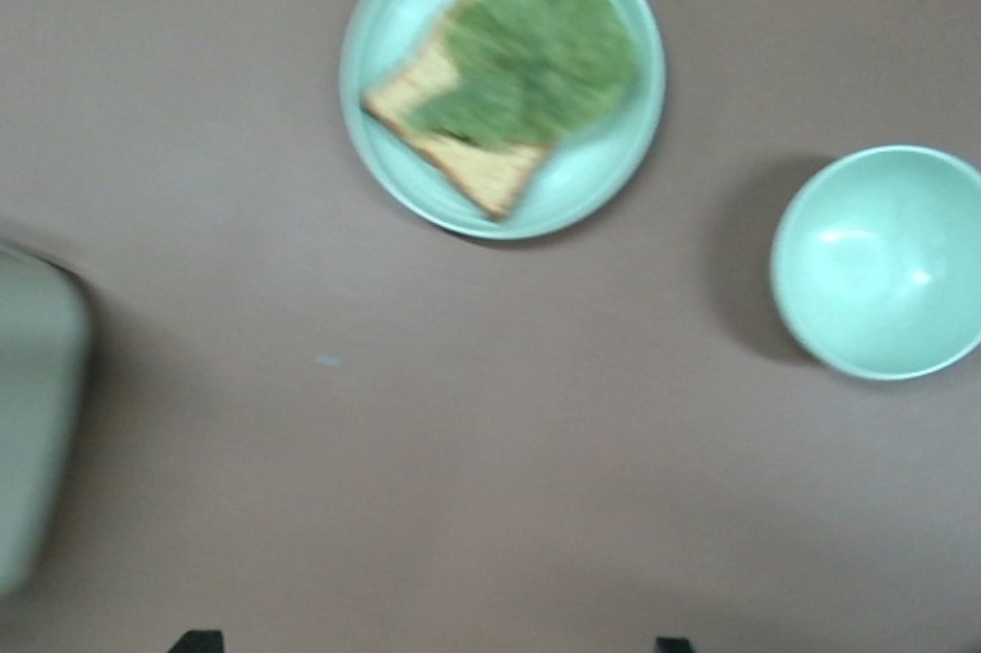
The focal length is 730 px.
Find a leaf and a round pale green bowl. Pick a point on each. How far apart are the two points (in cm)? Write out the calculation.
Leaf: at (502, 87), depth ≈ 43.9 cm
Round pale green bowl: at (893, 261), depth ≈ 45.7 cm
Difference across the image ≈ 26.9 cm
Depth difference = 45.7 - 43.9 = 1.8 cm
Straight-line distance = sqrt(difference across the image^2 + depth difference^2) = sqrt(26.9^2 + 1.8^2) = 27.0 cm
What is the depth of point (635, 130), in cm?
45.4
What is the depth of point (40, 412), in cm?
46.6
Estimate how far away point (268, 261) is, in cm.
49.5
